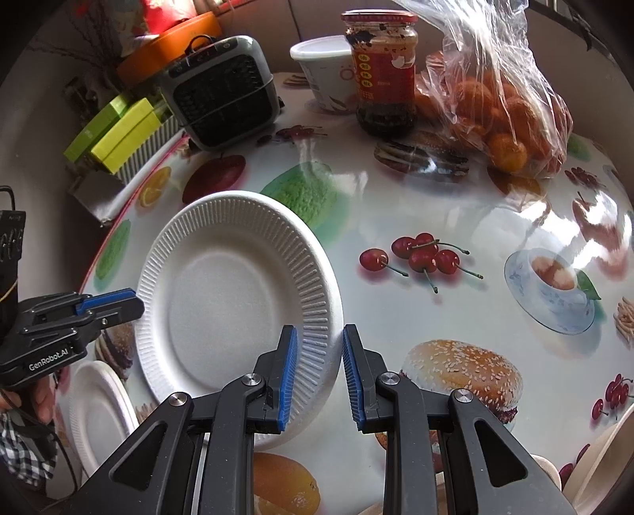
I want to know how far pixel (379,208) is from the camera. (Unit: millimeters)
181 millimeters

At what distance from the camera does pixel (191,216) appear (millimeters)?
162 millimeters

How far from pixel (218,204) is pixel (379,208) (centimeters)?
11.9 centimeters

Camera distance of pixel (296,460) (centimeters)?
11.6 centimeters

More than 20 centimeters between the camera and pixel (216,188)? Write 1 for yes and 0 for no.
1

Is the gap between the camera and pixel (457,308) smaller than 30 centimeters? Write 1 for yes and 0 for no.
1

